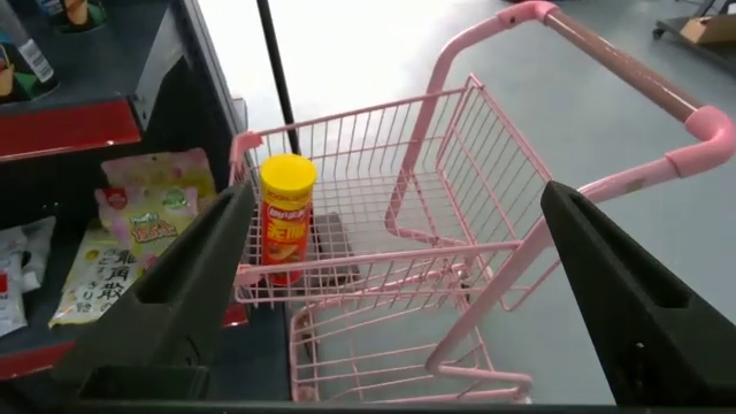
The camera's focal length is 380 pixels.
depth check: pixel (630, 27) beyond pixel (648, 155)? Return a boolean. true
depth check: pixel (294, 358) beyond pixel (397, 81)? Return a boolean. false
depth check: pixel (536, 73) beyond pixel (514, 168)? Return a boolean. true
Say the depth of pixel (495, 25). approximately 65 cm
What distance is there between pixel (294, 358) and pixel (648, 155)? approximately 183 cm
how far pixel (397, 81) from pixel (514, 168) approximately 100 cm
